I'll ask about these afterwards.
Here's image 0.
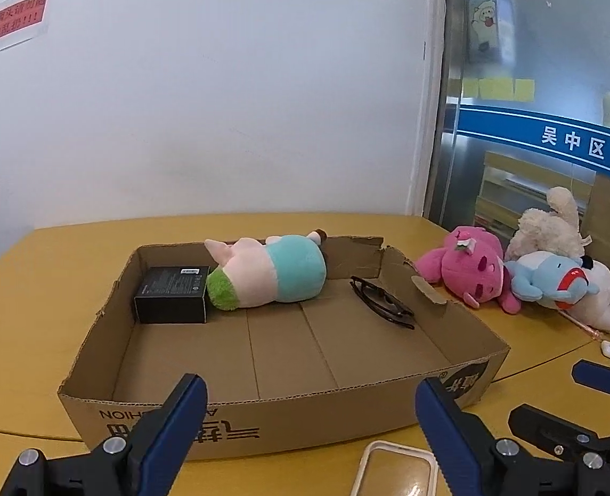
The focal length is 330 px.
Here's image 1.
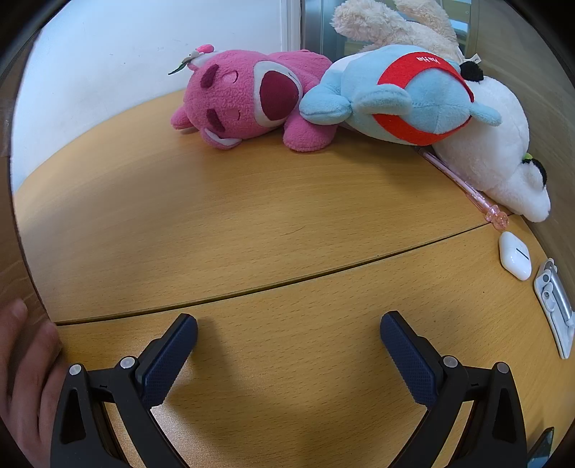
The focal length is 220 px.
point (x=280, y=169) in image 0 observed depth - 38 in.
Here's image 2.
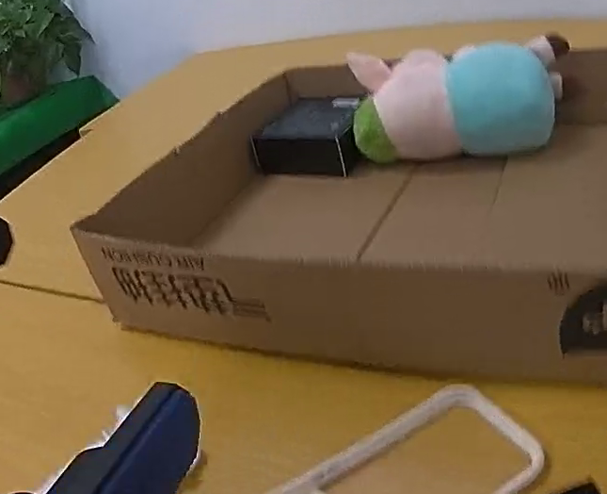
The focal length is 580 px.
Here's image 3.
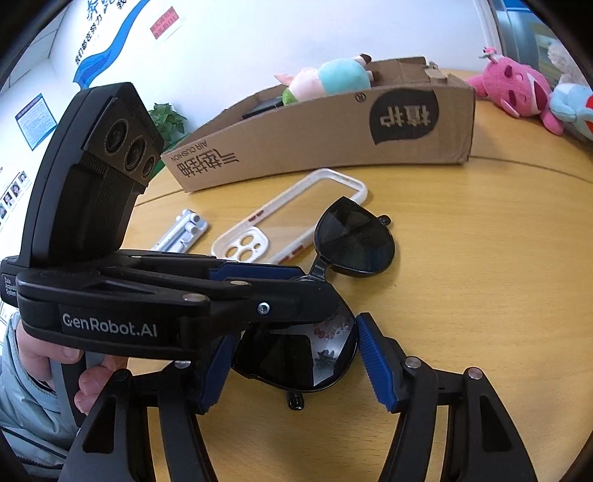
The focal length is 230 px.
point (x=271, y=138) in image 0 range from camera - 37 in.
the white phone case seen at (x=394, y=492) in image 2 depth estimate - 11 in.
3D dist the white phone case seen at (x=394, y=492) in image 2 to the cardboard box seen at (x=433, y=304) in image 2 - 4 in.
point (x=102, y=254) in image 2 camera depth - 15 in.
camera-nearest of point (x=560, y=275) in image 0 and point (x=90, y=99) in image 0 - Point (x=560, y=275) in image 0.
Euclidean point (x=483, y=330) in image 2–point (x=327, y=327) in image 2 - 4 in.
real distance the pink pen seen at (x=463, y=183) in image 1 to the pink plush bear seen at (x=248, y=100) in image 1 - 10 in.
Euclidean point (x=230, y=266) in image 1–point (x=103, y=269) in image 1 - 4 in.
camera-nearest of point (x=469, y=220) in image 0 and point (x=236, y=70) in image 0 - Point (x=236, y=70) in image 0.
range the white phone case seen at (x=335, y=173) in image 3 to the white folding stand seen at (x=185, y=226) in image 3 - 7 in.
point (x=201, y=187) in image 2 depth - 21 in.
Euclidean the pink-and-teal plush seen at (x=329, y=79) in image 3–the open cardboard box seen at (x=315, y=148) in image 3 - 10 in.
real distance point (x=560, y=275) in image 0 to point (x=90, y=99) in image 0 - 47 in.
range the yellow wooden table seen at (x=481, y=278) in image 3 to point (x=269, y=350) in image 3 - 6 in.
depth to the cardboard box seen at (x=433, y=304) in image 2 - 11 in.
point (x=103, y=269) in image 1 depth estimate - 5 in.
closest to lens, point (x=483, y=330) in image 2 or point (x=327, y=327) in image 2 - Point (x=483, y=330) in image 2.
